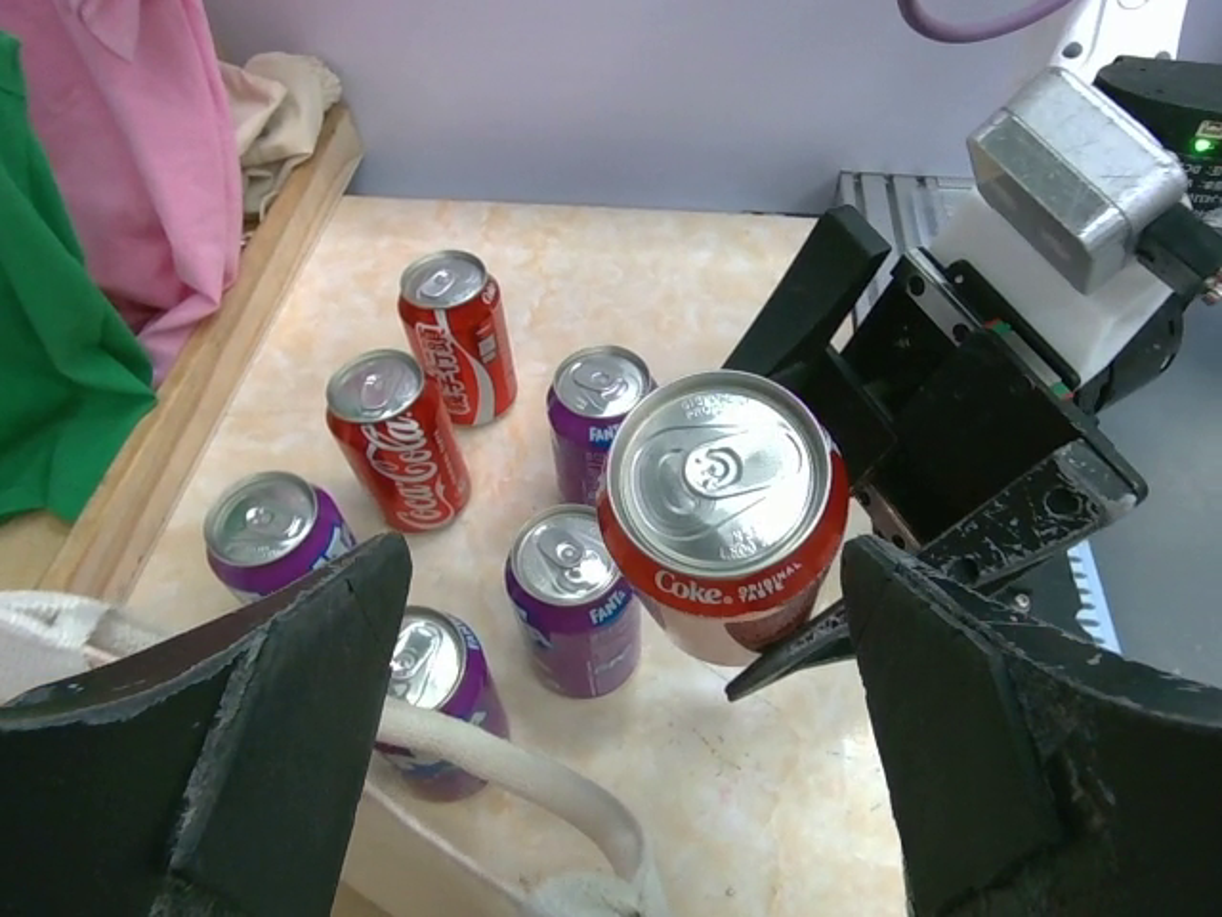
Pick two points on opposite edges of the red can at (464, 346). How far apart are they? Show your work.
Real span: about 11.7 cm
Edges: (434, 255), (489, 420)
Span in the image = sqrt((489 - 434)^2 + (420 - 255)^2) = 174 px
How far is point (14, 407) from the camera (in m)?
0.460
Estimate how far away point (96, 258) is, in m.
0.505
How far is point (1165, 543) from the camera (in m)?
0.466
